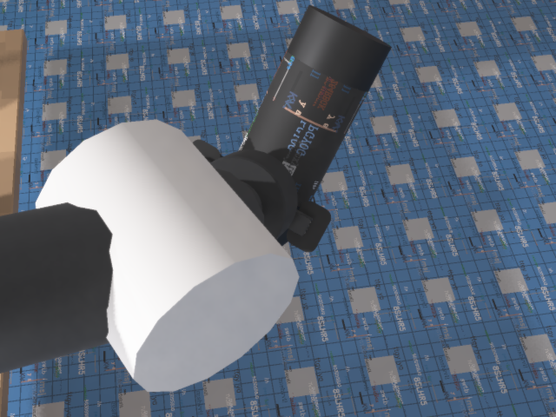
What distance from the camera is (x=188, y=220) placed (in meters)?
0.400

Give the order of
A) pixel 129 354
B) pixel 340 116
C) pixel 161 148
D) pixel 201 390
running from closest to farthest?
1. pixel 129 354
2. pixel 161 148
3. pixel 340 116
4. pixel 201 390

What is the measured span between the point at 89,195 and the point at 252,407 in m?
1.249

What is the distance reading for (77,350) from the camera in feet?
1.374

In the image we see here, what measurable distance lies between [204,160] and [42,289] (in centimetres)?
12.5

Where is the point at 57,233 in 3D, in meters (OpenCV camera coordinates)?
(-0.114, 0.013, 0.399)

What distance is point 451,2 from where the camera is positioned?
240.7 cm

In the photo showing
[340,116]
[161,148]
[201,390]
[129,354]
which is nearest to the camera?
[129,354]

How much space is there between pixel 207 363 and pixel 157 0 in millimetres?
2100

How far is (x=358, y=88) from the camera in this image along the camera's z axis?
2.030ft

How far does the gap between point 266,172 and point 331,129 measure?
87 mm

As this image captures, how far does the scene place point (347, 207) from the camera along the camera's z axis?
6.275 ft

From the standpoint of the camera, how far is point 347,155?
2015mm

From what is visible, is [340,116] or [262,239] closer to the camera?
[262,239]

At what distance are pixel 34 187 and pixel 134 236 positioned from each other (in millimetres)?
1627

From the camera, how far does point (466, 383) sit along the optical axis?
1.634m

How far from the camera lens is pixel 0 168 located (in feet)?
3.555

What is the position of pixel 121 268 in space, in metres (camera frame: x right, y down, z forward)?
(-0.080, 0.031, 0.394)

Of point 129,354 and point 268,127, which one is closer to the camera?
point 129,354

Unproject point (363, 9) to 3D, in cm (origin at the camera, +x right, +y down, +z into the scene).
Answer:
(26.3, -61.4, 237.8)

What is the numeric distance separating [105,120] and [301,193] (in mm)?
1526

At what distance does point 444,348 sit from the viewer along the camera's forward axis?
168.3 cm

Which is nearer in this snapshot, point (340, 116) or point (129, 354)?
point (129, 354)
